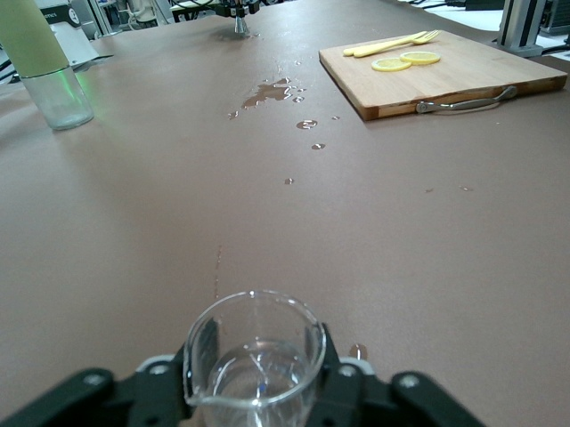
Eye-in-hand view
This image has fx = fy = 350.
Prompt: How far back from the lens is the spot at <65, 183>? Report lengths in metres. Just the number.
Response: 0.392

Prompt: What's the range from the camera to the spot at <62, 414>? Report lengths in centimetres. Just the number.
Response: 9.0

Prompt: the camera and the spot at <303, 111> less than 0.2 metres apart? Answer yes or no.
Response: No

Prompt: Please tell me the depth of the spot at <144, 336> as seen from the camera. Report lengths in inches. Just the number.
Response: 8.1

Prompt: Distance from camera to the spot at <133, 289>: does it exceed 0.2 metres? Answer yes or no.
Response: Yes

